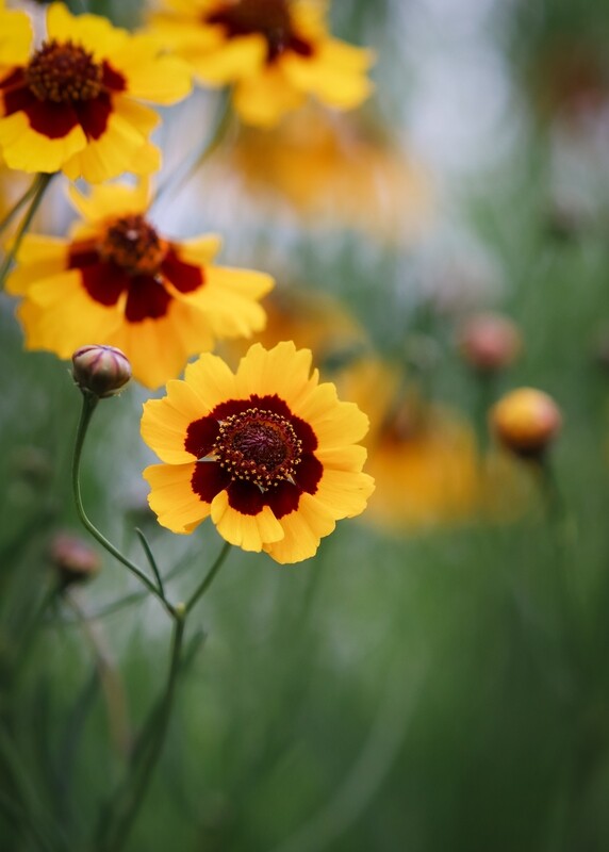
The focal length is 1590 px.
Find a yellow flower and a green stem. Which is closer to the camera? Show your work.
Yellow flower: at (132, 289), depth: about 21.6 cm
Green stem: at (83, 515), depth: about 17.7 cm
Compare the depths: 17.7 < 21.6
Closer to the camera: green stem
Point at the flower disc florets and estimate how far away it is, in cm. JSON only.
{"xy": [258, 447], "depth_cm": 19.2}
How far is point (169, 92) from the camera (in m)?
0.208
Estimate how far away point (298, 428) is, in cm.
19.3
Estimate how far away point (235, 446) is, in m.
0.193
